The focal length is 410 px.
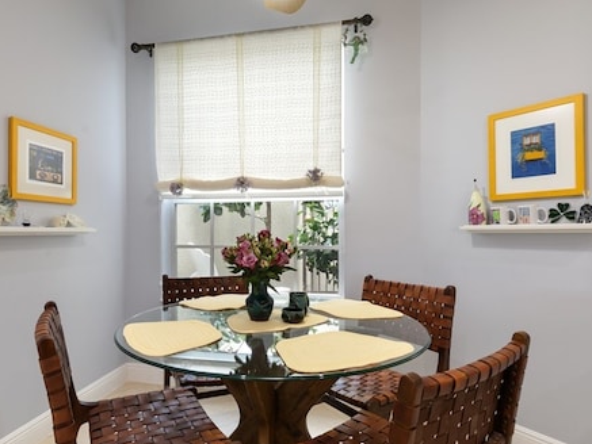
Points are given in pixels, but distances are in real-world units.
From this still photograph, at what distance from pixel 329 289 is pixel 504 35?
1789mm

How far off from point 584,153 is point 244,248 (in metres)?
1.60

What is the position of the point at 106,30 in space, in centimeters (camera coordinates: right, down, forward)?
(-132, -133, 272)

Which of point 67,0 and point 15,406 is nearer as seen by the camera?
point 15,406

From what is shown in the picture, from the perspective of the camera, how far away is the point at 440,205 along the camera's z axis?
101 inches

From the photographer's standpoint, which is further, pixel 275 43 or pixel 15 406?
pixel 275 43

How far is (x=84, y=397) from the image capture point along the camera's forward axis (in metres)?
2.44

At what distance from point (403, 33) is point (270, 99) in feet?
3.07

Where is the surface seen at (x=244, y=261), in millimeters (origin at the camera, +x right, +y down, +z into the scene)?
(-202, 152, 1550)

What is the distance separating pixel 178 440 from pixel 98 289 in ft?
5.47

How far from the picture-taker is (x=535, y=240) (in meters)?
2.16

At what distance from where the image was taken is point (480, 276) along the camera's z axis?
94.2 inches

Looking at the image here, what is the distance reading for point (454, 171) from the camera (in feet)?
8.22

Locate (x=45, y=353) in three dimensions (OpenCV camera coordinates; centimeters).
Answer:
(-64, 34, 98)

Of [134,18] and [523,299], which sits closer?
[523,299]

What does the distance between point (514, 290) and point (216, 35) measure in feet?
8.12

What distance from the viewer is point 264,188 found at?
110 inches

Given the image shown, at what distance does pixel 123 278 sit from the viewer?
293cm

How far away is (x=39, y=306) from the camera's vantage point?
6.77 ft

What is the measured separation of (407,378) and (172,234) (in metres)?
2.50

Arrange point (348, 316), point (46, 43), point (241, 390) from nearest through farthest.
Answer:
point (241, 390), point (348, 316), point (46, 43)

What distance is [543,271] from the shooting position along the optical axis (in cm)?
214

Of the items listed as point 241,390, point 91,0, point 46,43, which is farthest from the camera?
point 91,0
